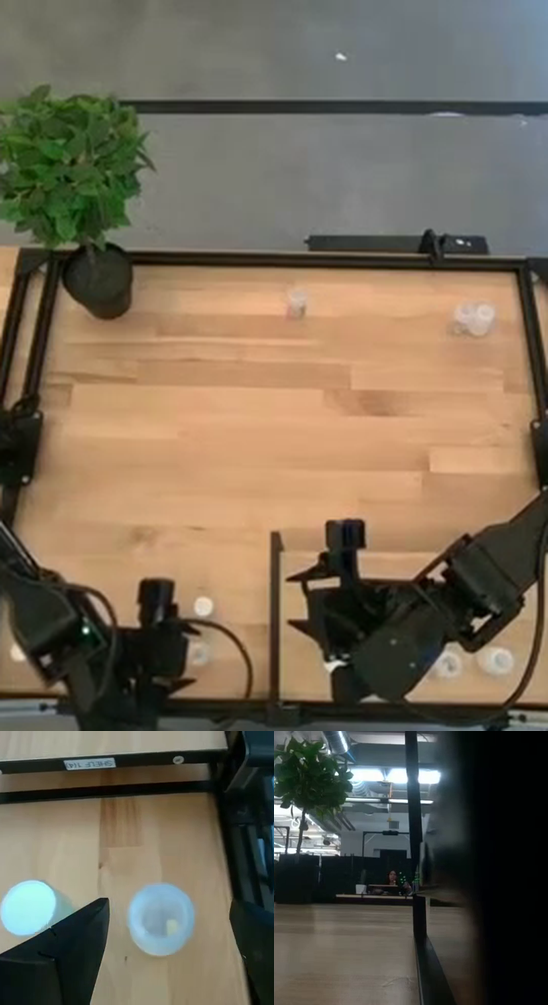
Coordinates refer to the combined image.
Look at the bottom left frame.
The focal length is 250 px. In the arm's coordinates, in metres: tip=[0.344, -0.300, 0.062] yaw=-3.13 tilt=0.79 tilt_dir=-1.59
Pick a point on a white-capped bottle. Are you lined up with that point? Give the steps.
White-capped bottle: pixel (29, 908)
Going straight down, the gripper lands at: (168, 915)
Gap right in the picture ≈ -0.065 m
Gap up in the picture ≈ 0.004 m
Picture right, in the arm's axes = (cos(yaw), sin(yaw)) = (cos(-3.13), sin(-3.13)) = (-1.000, -0.012)
Picture up, in the arm's axes = (-sin(yaw), cos(yaw)) = (0.012, -1.000)
Move = gap right · picture right + gap up · picture up = -0.065 · (-1.000, -0.012) + 0.004 · (0.012, -1.000) = (0.065, -0.003) m
Target = tip + move = (0.344, -0.300) + (0.065, -0.003) = (0.409, -0.303) m
Distance to move = √(0.065² + (-0.003)²) = 0.065 m
Lined up (within 0.02 m)? 0.065 ≥ 0.02, so no
